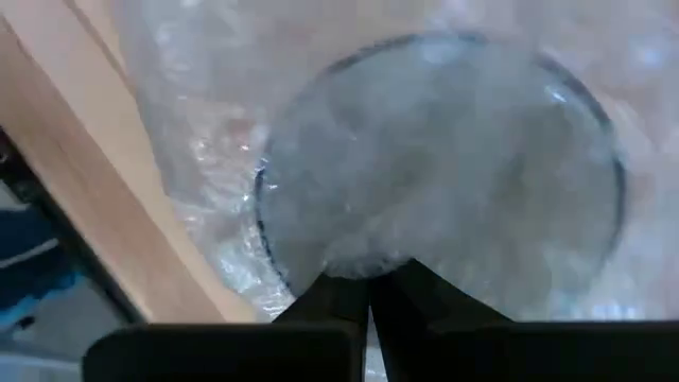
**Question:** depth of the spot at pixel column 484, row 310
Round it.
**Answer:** The z-distance from the camera to the spot at pixel column 484, row 310 is 6 centimeters.

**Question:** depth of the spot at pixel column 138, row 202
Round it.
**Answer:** The z-distance from the camera to the spot at pixel column 138, row 202 is 22 centimeters.

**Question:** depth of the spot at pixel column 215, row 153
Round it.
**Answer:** The z-distance from the camera to the spot at pixel column 215, row 153 is 22 centimeters.

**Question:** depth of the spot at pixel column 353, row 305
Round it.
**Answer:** The z-distance from the camera to the spot at pixel column 353, row 305 is 6 centimeters.

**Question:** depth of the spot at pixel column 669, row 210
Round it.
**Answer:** The z-distance from the camera to the spot at pixel column 669, row 210 is 20 centimeters.

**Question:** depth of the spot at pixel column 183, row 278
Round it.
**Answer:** The z-distance from the camera to the spot at pixel column 183, row 278 is 22 centimeters.

